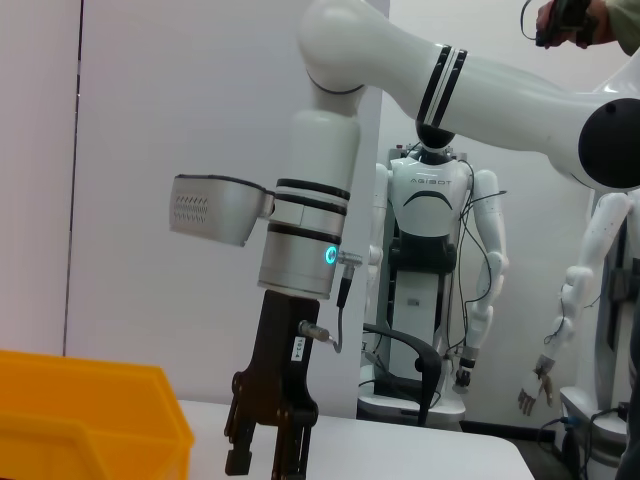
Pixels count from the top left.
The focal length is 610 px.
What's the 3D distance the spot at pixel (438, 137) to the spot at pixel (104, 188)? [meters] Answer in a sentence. The real-world distance between the spot at pixel (438, 137) and the spot at pixel (104, 188) is approximately 1.59 metres.
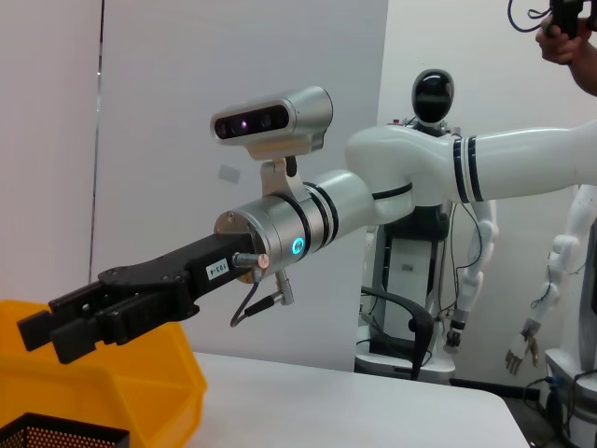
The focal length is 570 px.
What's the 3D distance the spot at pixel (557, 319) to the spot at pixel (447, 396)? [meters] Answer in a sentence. The real-world distance between the spot at pixel (557, 319) and the spot at pixel (447, 396) is approximately 2.29 metres.
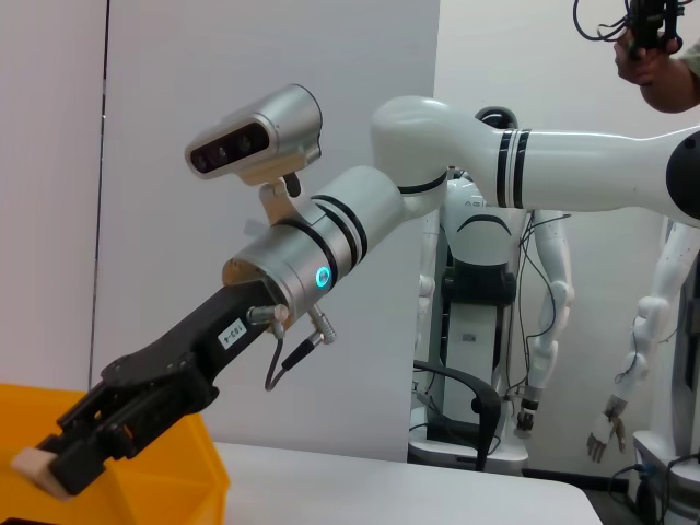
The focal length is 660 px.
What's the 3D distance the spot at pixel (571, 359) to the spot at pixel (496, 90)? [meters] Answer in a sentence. The real-world distance between the spot at pixel (571, 359) and the spot at pixel (496, 90) is approximately 1.15 metres.
